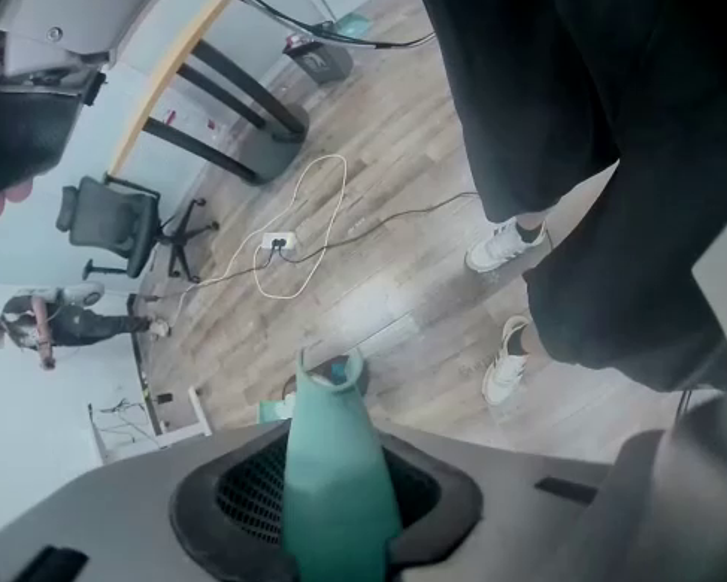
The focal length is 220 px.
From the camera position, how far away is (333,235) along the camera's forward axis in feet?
3.125

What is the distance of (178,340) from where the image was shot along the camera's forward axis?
1.359 m

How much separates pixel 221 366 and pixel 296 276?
76.2cm

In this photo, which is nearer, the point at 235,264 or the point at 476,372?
the point at 476,372

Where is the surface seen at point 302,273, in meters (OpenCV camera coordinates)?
(-0.272, -0.080, 0.985)

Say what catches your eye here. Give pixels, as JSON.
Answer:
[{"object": "handle", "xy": [333, 511]}]

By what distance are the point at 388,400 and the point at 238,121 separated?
2106mm

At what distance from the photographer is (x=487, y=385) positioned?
2.172ft

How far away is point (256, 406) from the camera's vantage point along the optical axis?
3.308 ft

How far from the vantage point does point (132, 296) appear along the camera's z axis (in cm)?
182.9

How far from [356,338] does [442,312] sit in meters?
0.333

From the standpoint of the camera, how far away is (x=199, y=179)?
148.2cm

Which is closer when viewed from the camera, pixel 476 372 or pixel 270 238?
pixel 476 372

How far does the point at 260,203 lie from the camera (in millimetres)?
1147

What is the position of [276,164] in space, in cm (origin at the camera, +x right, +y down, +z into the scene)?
(-46.0, -72.3, 112.7)

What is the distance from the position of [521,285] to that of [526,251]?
11.8cm

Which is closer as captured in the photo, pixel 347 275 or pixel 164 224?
pixel 347 275

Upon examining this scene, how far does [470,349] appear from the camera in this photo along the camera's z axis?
0.726m
